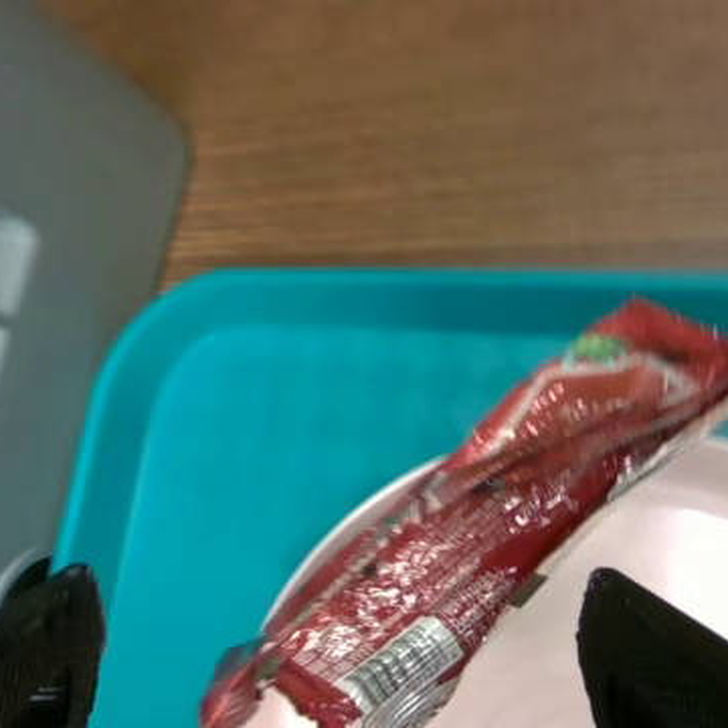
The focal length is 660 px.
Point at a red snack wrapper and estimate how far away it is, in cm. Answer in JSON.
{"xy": [381, 625], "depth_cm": 13.6}
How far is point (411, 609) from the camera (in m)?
0.135
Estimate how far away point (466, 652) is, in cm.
13.6
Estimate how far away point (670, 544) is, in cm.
15.0
